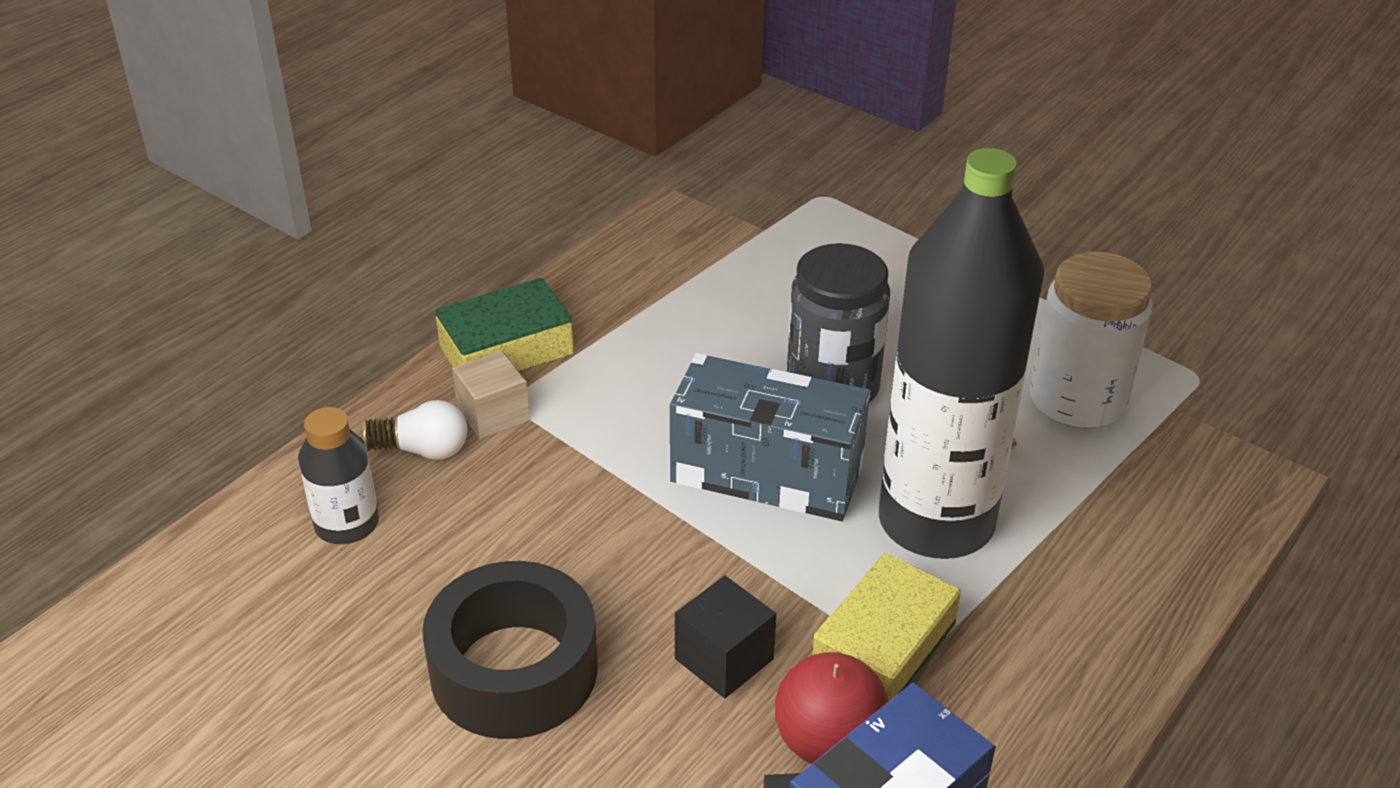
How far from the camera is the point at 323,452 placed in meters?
1.08

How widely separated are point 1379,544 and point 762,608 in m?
1.50

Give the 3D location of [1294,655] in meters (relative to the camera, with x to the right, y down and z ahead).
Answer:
(0.788, 0.347, 2.039)

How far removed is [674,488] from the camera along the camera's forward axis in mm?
1173

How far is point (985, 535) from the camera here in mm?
1121

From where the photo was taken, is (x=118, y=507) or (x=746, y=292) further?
(x=118, y=507)

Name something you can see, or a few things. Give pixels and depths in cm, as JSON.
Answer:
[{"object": "sponge", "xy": [507, 326], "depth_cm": 125.6}, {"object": "cube", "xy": [491, 394], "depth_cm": 119.1}]

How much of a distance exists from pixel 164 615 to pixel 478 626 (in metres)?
0.22

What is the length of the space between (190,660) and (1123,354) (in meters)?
0.71

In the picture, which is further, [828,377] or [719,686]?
[828,377]

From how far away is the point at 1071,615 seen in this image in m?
1.08

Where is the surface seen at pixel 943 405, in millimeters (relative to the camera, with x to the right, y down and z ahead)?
(162, 8, 1026)

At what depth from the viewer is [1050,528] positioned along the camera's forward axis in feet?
3.75

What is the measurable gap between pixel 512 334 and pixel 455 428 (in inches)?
4.43

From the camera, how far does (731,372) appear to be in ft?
3.78

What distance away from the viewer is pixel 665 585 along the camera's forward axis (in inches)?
43.25

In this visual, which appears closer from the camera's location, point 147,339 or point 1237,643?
point 1237,643

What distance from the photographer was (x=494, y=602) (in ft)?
3.43
